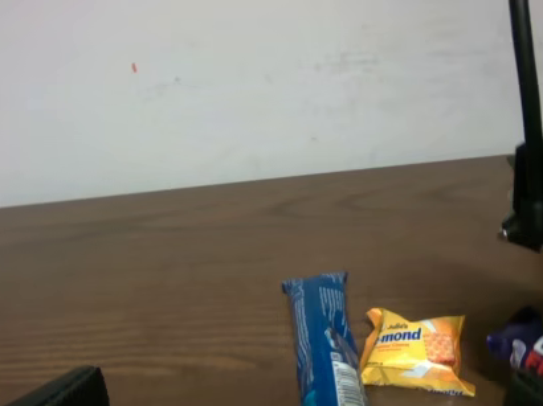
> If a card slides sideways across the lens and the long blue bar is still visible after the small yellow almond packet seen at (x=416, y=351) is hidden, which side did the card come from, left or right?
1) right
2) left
1)
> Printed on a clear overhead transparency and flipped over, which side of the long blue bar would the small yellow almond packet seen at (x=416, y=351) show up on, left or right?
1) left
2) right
1)
